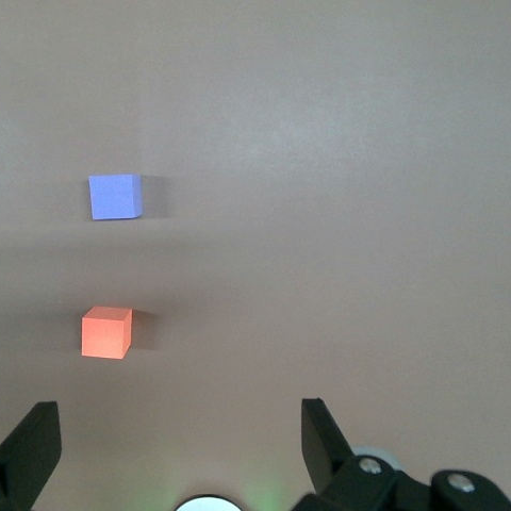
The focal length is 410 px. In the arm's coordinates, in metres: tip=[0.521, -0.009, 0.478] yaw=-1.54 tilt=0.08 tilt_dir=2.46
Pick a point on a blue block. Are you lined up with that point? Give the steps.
Blue block: pixel (114, 194)
Going straight down, the gripper lands at: (213, 242)
Offset right in the picture ≈ -0.134 m
Offset up in the picture ≈ 0.075 m
Picture right, in the arm's axes = (cos(yaw), sin(yaw)) = (cos(-1.54), sin(-1.54)) = (0.031, -1.000)
Picture up, in the arm's axes = (-sin(yaw), cos(yaw)) = (1.000, 0.031)
Move = offset right × picture right + offset up × picture up = -0.134 × (0.031, -1.000) + 0.075 × (1.000, 0.031) = (0.071, 0.136) m
Target = tip + move = (0.521, -0.009) + (0.071, 0.136) = (0.592, 0.127) m
Length of the move = √(0.071² + 0.136²) = 0.153 m
Lined up (within 0.02 m)? 0.153 ≥ 0.02, so no
